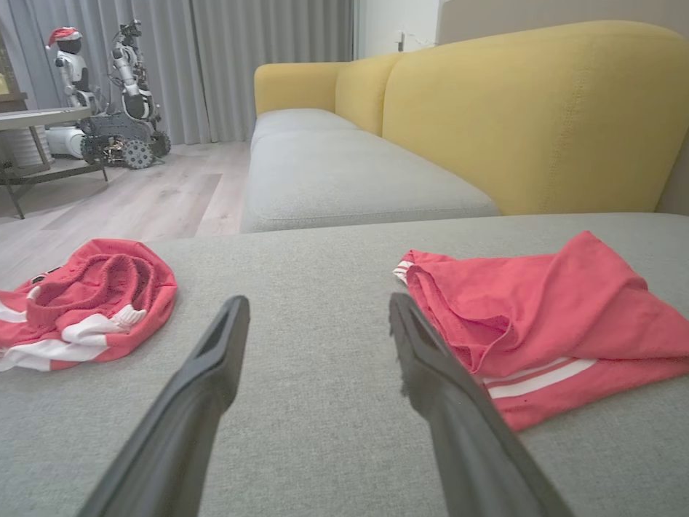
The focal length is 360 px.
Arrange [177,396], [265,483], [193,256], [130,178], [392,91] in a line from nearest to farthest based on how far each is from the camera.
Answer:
[177,396] → [265,483] → [193,256] → [392,91] → [130,178]

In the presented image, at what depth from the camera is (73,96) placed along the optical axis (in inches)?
111.12

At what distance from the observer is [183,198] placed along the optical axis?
1.90 m

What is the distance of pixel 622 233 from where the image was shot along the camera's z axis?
0.53 metres

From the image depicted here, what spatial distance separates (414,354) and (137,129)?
3150 mm

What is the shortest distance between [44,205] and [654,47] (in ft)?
8.02

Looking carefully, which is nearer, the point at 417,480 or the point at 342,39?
the point at 417,480

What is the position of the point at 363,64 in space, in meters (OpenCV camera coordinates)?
(0.105, -1.109, 2.085)

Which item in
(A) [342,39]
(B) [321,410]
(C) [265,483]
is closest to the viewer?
(C) [265,483]

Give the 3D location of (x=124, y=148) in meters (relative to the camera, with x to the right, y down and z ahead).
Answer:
(-1.627, -0.814, 2.524)

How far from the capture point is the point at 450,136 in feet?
3.54

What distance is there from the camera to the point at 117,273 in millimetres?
329

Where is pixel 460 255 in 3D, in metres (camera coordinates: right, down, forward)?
(0.138, -0.003, 0.440)

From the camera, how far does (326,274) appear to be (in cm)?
39.9

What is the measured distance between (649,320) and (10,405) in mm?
503

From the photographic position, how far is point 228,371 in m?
0.08

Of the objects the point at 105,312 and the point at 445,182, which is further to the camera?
the point at 445,182

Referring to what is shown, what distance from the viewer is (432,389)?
3.09 inches

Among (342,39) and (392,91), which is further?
(342,39)

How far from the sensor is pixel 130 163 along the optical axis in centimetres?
252.1

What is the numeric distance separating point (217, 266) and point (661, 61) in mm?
849

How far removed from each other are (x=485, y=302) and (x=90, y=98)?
12.278 feet

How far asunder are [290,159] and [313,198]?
0.32 meters
